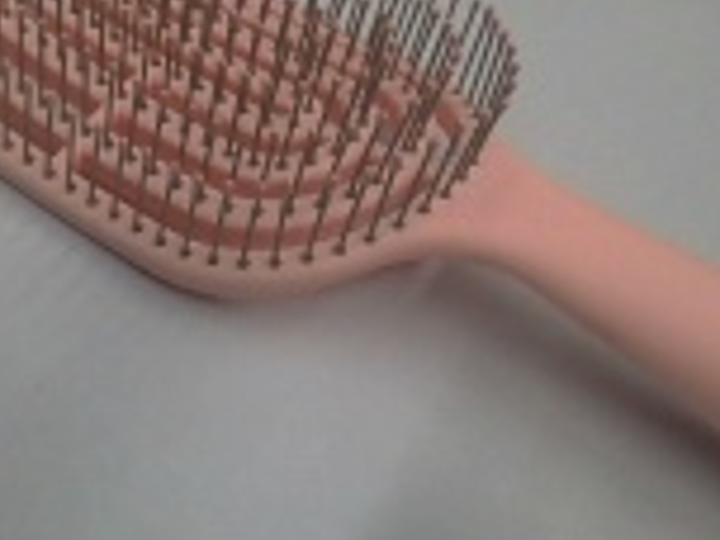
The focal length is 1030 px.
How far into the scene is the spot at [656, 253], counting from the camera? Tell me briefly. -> 169 mm, roughly.
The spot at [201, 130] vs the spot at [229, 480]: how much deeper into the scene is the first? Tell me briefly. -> 26 mm.
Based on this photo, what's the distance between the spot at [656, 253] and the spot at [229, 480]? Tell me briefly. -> Around 75 mm.
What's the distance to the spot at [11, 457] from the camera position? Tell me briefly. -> Estimated at 149 mm.
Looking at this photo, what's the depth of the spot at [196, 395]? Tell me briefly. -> About 163 mm.
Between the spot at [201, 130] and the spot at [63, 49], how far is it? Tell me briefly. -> Somewhere around 32 mm.
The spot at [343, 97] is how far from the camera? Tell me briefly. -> I'd estimate 196 mm.
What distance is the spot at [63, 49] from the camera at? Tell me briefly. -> It's about 187 mm away.
